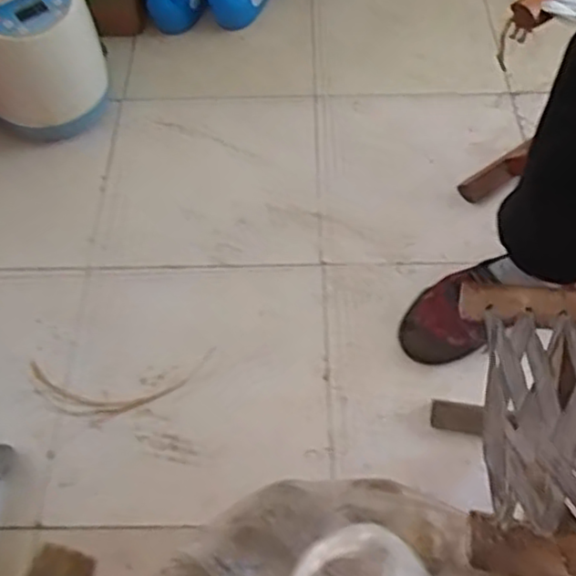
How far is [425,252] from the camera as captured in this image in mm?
841

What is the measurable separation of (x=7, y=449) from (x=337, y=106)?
2.085ft

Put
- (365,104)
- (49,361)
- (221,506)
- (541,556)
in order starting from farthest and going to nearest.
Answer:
(365,104) > (49,361) > (221,506) > (541,556)

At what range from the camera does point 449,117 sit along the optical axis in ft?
3.16

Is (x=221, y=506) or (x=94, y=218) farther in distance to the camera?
(x=94, y=218)

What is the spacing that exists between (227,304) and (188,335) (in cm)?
6.0

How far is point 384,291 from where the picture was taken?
0.82 meters

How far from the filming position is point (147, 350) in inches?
31.37

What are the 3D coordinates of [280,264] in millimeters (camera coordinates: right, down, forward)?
(-10, -31, 845)

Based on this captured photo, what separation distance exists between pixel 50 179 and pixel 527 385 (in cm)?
68.7

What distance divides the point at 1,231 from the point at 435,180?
58.5 cm

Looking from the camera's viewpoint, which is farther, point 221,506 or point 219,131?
point 219,131

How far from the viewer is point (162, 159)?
3.087 feet

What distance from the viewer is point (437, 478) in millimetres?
716

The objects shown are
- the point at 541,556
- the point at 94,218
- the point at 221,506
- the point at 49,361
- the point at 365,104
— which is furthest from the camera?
the point at 365,104

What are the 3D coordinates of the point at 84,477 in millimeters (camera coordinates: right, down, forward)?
(-212, 193, 728)

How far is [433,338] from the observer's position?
76.4 cm

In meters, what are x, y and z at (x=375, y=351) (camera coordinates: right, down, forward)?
(0.100, 0.070, 0.785)

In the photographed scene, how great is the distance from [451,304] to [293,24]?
0.57 m

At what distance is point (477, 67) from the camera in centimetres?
100.5

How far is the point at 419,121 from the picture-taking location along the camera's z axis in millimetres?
963

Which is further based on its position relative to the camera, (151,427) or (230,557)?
(151,427)

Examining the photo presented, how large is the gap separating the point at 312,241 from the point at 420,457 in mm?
289
